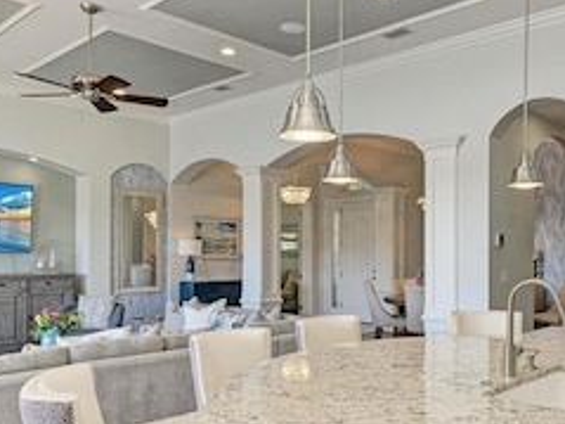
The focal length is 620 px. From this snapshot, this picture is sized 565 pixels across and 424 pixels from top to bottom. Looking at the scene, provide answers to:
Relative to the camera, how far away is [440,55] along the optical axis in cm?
592

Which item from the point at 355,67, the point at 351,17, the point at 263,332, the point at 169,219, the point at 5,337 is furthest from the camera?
the point at 169,219

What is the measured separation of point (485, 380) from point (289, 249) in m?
9.86

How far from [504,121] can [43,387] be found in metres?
4.75

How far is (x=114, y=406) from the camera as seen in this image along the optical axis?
145 inches

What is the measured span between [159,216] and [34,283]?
6.53 ft

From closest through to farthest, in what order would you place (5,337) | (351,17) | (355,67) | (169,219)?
(351,17) < (355,67) < (5,337) < (169,219)

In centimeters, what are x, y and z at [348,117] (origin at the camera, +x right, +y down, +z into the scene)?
(74, -100, 676)

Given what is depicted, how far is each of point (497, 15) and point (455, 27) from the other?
403 mm

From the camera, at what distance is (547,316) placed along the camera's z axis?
8.50 m

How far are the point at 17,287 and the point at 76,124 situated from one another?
2.22 meters

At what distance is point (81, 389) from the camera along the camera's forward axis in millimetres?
1873

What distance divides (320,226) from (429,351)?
910cm

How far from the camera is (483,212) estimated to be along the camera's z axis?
5489 mm

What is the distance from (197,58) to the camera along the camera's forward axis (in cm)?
641

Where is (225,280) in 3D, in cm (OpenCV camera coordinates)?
(-90, 117, 1032)

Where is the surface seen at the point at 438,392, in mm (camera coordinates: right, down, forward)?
(532, 611, 2024)

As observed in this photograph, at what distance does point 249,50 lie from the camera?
6.17m

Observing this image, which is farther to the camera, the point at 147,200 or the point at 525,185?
the point at 147,200

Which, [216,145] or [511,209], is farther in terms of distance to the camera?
[216,145]

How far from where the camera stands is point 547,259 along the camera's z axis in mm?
9154

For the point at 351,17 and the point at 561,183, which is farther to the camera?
the point at 561,183

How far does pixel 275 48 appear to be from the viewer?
613cm
